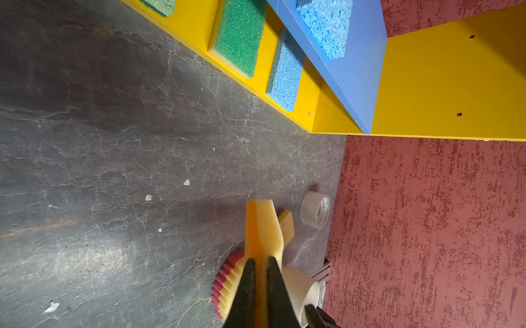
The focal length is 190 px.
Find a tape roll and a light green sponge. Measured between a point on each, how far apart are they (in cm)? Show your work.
Tape roll: pixel (315, 211), depth ~ 48.2 cm
Light green sponge: pixel (240, 17), depth ~ 24.7 cm
Gap across the image ~ 34.4 cm
Depth gap = 48.2 - 24.7 = 23.5 cm
Distance = sqrt(gap across the image**2 + depth gap**2) = sqrt(34.4**2 + 23.5**2) = 41.7 cm
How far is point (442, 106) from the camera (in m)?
0.321
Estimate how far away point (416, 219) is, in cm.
59.2
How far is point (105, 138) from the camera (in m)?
0.185
